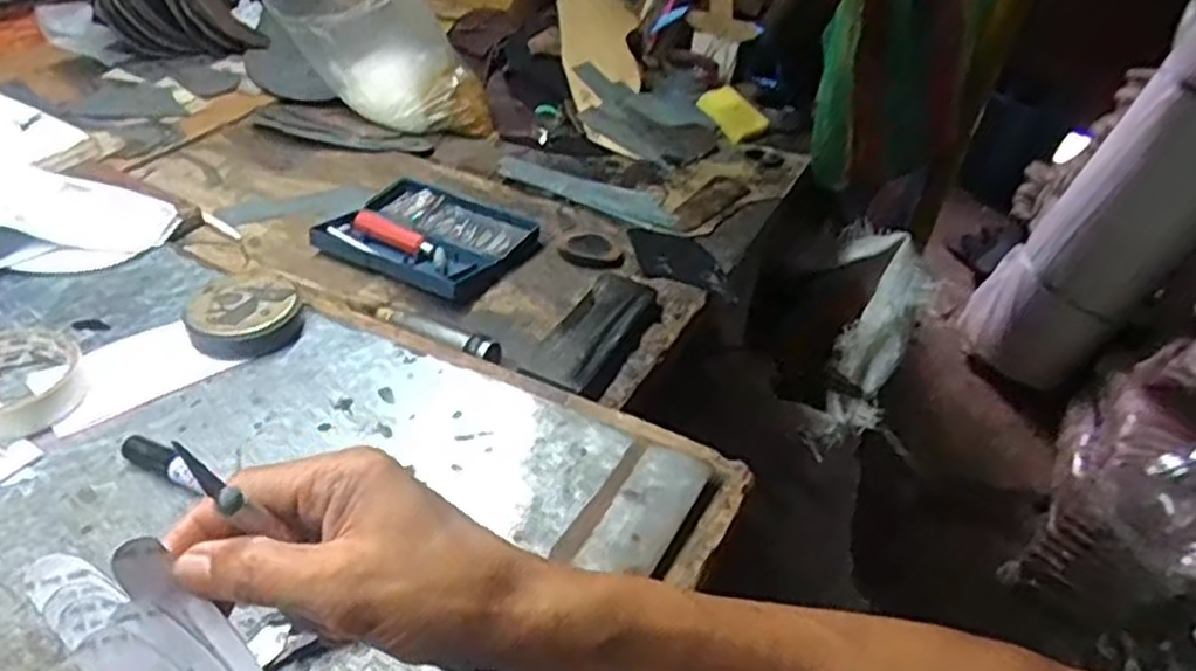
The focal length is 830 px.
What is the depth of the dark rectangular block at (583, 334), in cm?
64.4
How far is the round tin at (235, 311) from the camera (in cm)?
59.0
